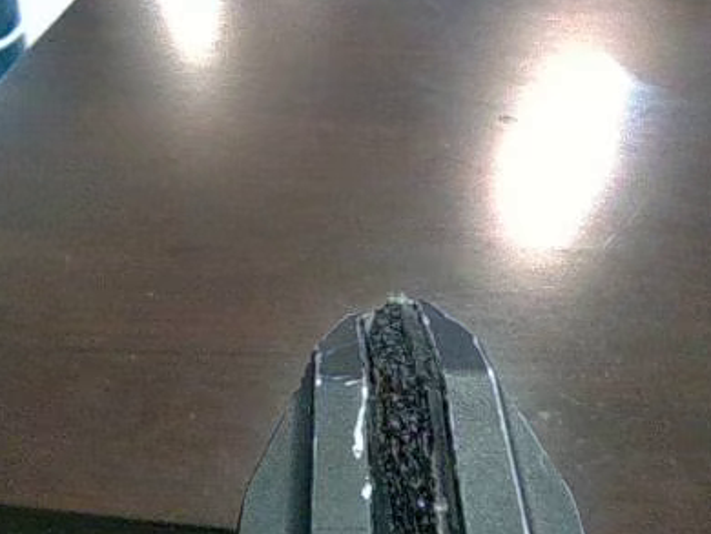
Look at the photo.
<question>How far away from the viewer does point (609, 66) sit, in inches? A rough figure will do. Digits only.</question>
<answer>13</answer>
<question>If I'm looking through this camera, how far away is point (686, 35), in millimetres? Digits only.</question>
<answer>380</answer>
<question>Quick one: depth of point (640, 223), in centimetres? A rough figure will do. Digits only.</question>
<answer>22</answer>
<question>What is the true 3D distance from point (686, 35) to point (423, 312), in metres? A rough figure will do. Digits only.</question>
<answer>0.35</answer>
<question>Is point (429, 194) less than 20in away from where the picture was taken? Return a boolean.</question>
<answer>true</answer>
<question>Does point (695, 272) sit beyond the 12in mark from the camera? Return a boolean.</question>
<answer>false</answer>
